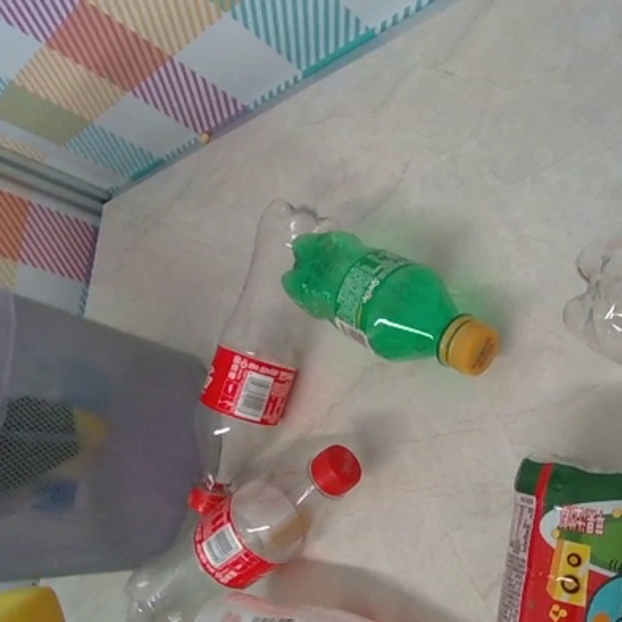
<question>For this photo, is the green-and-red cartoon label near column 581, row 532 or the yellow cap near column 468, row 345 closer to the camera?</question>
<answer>Closer: the green-and-red cartoon label</answer>
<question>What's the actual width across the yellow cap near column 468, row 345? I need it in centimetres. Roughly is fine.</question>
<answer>Approximately 3 cm.</answer>
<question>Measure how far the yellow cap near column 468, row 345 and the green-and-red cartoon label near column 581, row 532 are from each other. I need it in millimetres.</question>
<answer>Around 121 mm, point to point.</answer>
